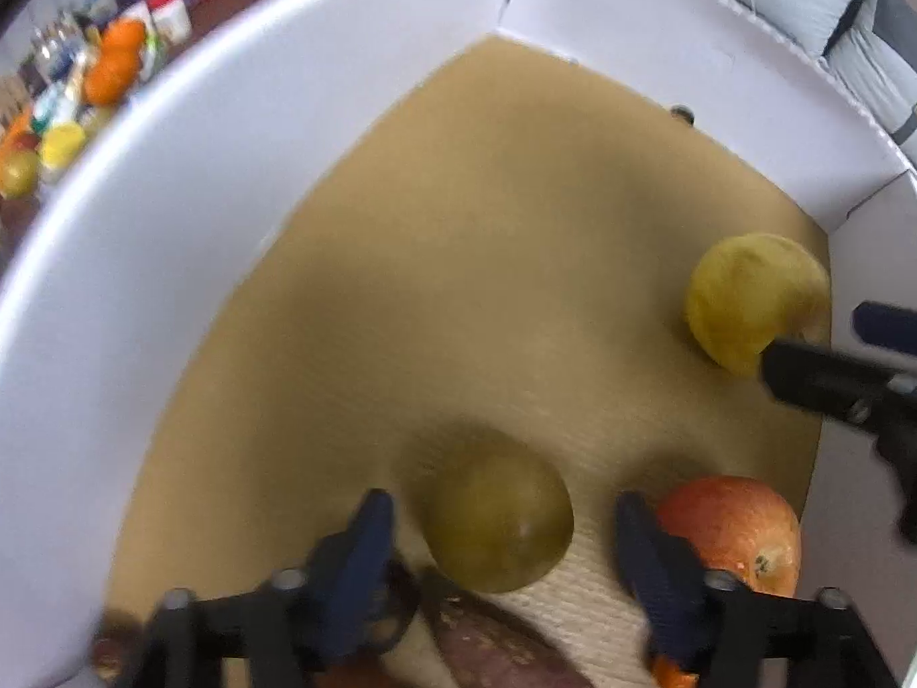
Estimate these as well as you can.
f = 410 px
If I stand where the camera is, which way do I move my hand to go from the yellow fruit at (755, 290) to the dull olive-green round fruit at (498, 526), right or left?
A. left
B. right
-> A
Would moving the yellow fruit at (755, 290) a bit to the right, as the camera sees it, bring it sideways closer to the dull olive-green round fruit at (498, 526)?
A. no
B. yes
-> A
